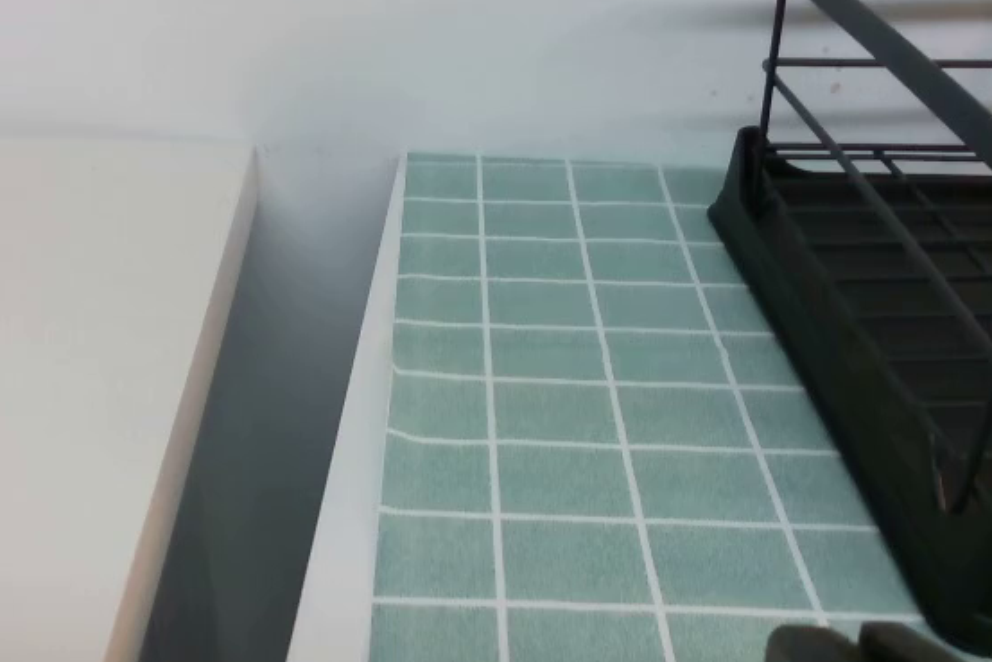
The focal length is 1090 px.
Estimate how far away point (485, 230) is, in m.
0.575
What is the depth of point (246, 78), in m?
0.630
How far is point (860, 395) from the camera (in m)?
0.412
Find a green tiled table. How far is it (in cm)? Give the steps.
Pixel: (574, 470)
Endpoints: (382, 495), (876, 529)
Apparent size = sqrt((876 - 382)^2 + (529 - 495)^2) = 495 px
Physical size: about 17.6 cm
Distance = focal length * physical size / apparent size = 1090 * 17.6 / 495 = 38.8 cm
